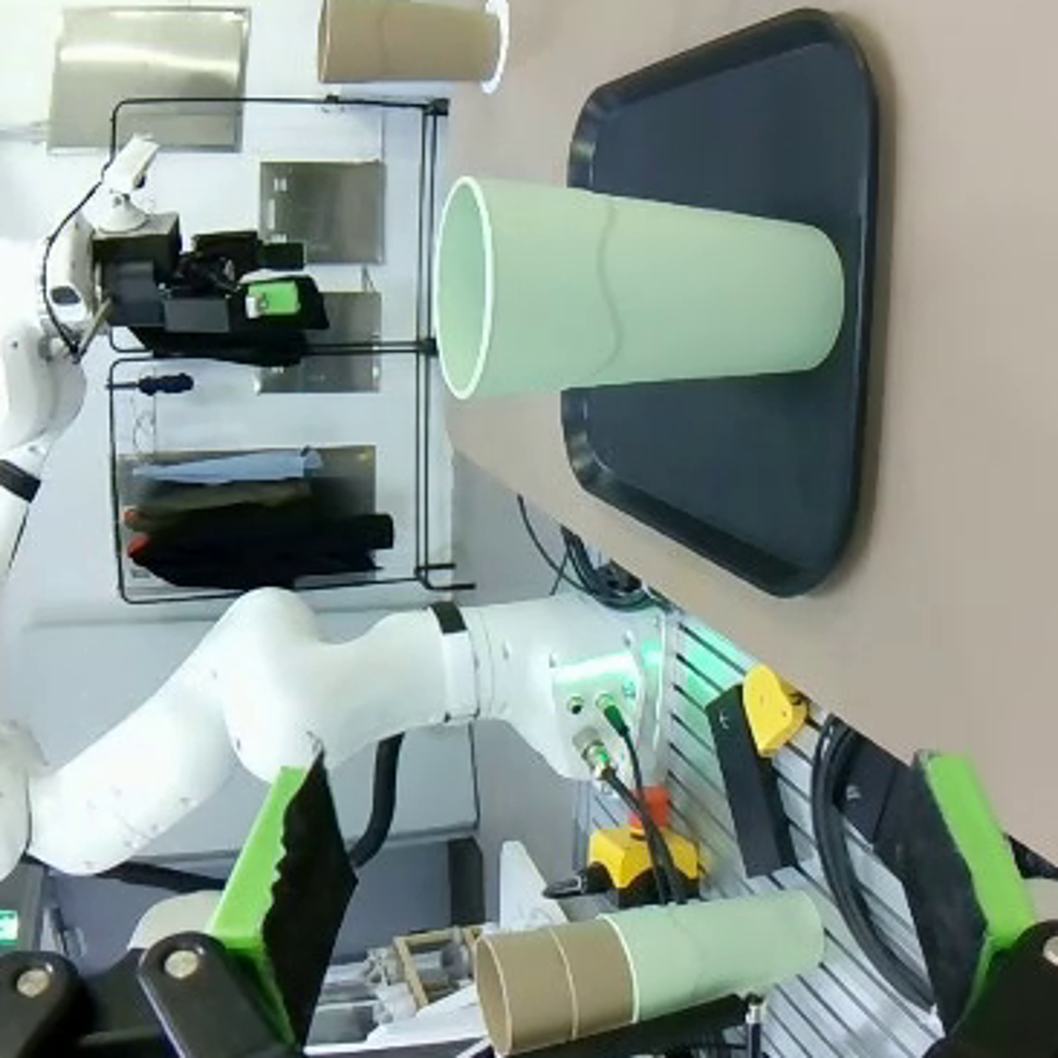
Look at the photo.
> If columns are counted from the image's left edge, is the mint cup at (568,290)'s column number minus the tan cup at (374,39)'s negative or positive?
Positive
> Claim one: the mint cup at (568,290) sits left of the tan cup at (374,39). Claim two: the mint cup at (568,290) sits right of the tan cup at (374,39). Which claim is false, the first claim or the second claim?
The first claim
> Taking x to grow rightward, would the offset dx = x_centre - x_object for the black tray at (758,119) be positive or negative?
Negative
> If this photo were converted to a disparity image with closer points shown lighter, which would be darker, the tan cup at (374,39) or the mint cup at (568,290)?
The tan cup
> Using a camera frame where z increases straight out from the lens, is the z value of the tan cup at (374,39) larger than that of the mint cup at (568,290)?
Yes
